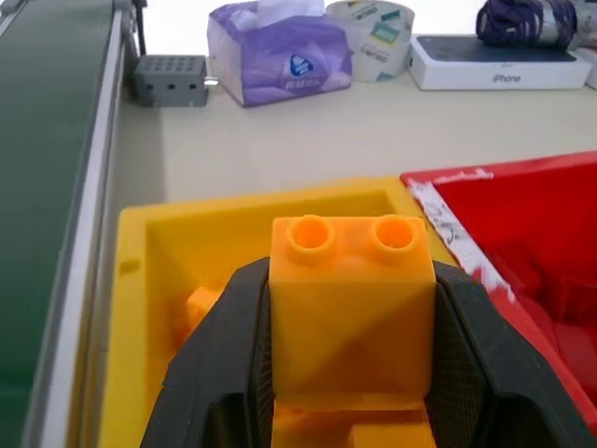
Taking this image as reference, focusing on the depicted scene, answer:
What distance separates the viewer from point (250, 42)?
0.385 meters

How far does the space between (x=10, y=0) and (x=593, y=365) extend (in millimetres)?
576

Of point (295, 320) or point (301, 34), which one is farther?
point (301, 34)

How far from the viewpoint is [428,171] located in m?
0.190

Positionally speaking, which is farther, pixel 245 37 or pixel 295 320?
pixel 245 37

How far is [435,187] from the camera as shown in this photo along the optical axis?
0.186 metres

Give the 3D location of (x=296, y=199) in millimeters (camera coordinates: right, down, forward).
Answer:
(-1, -10, 176)

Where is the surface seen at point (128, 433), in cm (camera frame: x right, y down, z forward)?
(-4.2, 5.2, 10.0)

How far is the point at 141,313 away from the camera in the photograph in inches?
5.11

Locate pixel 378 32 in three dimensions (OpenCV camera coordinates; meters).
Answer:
(0.083, -0.198, 0.431)

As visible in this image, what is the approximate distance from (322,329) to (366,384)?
0.015 m

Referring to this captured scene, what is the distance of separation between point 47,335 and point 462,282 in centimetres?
12.5

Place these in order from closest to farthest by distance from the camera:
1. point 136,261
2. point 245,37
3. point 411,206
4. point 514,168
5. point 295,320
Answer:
point 295,320
point 136,261
point 411,206
point 514,168
point 245,37

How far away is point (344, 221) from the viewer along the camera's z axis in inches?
3.39

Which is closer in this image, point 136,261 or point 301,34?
point 136,261

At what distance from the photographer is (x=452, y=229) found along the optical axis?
0.161 m

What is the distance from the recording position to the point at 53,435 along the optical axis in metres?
0.108

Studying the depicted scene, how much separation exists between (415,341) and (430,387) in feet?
0.034

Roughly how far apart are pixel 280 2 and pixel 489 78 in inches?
9.16

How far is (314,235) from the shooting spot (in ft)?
0.279

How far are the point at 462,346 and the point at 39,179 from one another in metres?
0.200

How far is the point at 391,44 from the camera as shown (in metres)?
0.440

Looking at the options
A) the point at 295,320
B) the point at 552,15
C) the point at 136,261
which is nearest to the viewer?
the point at 295,320
